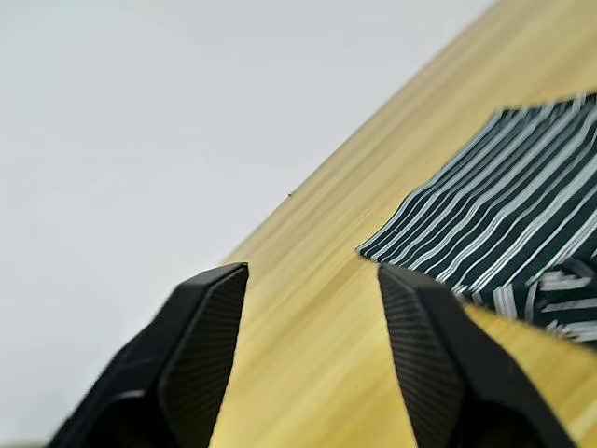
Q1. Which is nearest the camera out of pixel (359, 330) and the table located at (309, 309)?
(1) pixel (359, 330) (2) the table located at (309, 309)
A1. (1)

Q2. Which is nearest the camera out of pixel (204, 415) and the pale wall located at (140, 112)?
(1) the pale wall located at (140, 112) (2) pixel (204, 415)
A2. (2)

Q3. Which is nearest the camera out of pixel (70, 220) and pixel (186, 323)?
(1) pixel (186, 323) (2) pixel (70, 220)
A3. (1)

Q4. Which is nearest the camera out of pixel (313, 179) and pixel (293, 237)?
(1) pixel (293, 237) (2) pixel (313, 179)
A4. (1)

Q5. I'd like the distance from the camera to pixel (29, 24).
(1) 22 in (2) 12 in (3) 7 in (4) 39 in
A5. (1)

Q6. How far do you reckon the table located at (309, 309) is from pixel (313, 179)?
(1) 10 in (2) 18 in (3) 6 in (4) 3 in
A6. (2)

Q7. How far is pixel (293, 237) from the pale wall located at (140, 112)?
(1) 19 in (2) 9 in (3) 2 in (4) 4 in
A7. (1)

